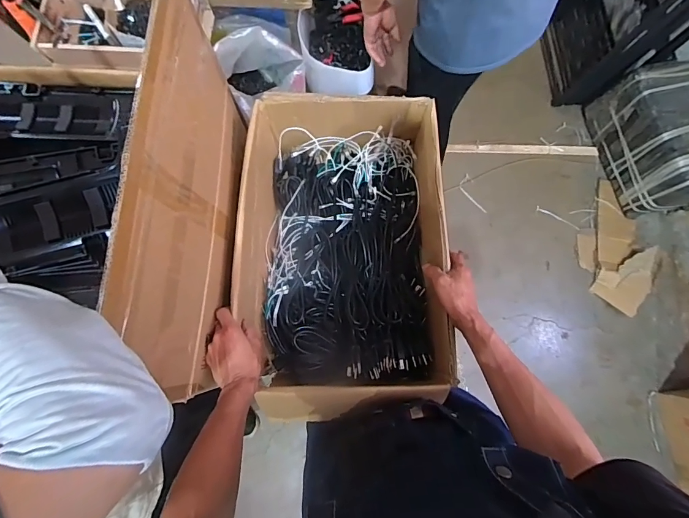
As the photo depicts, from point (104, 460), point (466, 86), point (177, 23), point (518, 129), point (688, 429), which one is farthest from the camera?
point (518, 129)

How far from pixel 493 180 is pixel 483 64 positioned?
0.770 meters

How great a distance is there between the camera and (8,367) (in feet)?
0.914

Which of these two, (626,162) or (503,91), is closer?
(626,162)

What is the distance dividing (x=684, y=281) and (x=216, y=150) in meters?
1.928

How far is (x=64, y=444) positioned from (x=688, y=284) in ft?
7.078

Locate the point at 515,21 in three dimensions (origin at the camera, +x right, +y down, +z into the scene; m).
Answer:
(0.348, -0.482, 0.785)

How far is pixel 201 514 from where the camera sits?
1.249ft

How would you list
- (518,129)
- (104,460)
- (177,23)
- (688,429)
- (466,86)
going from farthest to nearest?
(518,129), (688,429), (466,86), (177,23), (104,460)

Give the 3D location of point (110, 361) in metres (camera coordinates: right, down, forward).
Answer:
(-0.191, 0.084, 0.315)

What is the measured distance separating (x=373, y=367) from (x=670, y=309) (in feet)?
5.029

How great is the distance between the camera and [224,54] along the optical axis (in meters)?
0.884

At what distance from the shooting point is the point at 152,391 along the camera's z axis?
0.323 m

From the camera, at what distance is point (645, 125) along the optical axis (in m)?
1.403

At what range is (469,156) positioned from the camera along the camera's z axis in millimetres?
1583

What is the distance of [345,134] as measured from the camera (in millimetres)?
855

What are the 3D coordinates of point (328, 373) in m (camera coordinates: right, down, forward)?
(-0.033, 0.230, 0.778)

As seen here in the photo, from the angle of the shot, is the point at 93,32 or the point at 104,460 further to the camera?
the point at 93,32

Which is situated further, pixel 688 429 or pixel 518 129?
pixel 518 129

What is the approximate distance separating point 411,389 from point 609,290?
1.302 meters

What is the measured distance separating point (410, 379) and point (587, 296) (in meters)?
1.150

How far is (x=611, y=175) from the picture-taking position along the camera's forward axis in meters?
1.591

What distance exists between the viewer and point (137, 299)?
422 millimetres
